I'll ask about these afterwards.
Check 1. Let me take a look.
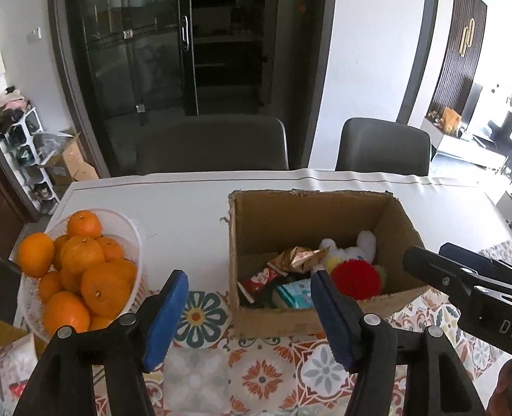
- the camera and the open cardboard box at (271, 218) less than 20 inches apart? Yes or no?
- yes
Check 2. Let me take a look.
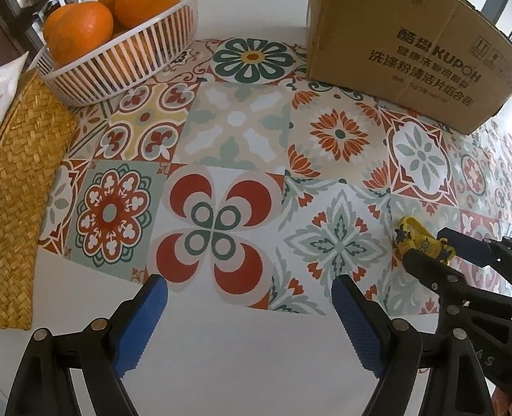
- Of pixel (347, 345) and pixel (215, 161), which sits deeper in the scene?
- Pixel (215, 161) is the farther one.
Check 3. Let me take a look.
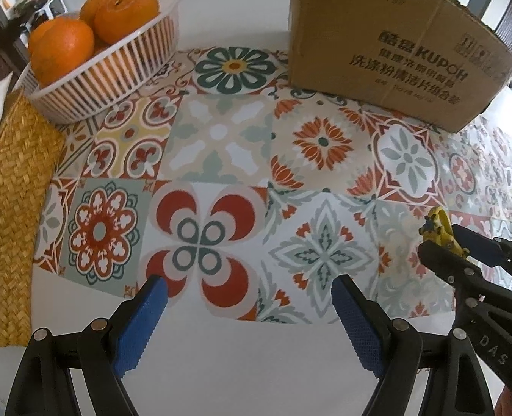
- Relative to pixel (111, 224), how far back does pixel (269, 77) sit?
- Around 2.1 inches deeper.
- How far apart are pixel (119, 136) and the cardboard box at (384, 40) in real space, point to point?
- About 10.1 inches.
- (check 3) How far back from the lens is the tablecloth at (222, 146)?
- It's roughly 7.5 inches from the lens.
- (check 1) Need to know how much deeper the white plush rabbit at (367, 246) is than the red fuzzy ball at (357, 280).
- The white plush rabbit at (367, 246) is 3.2 inches farther back.
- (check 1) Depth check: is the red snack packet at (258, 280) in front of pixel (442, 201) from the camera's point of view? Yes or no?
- yes
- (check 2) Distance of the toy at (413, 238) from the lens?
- I'd say 5.7 inches.
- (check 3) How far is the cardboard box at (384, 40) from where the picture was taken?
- The depth is 5.2 inches.
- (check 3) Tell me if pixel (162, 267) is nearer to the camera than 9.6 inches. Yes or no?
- yes
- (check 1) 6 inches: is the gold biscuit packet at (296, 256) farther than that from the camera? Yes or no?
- yes
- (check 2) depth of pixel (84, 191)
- Maybe 6.8 inches.
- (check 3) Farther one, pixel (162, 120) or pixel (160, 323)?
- Pixel (162, 120), by depth.
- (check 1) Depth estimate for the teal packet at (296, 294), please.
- Approximately 11.0 inches.
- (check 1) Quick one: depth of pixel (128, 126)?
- 52.3 inches from the camera.
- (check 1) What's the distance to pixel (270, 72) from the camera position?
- 51.5 inches from the camera.
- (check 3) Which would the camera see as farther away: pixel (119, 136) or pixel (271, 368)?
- It would be pixel (119, 136).
